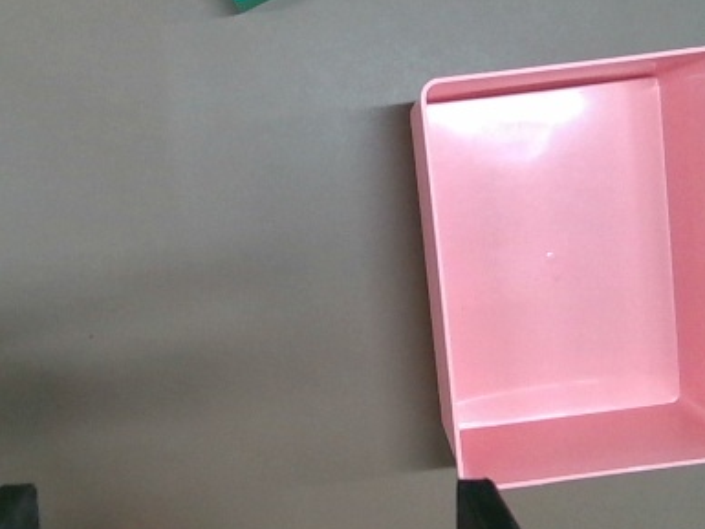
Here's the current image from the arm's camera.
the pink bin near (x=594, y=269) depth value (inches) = 25.9
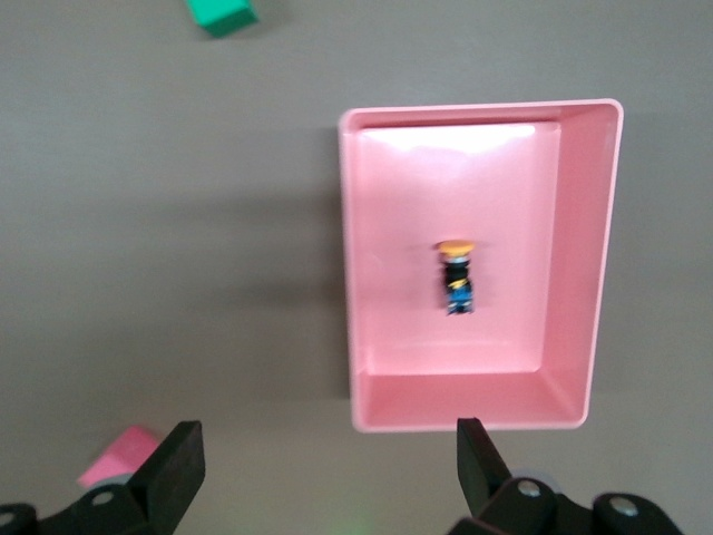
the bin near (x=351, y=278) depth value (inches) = 16.7
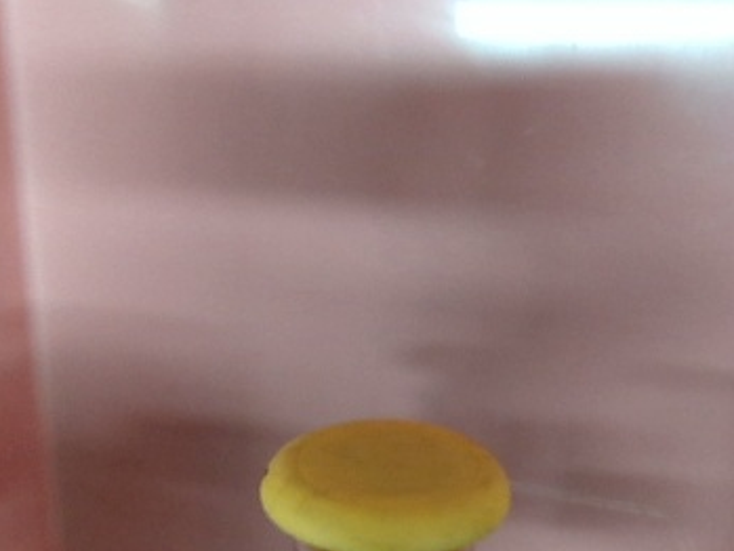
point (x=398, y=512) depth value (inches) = 4.8
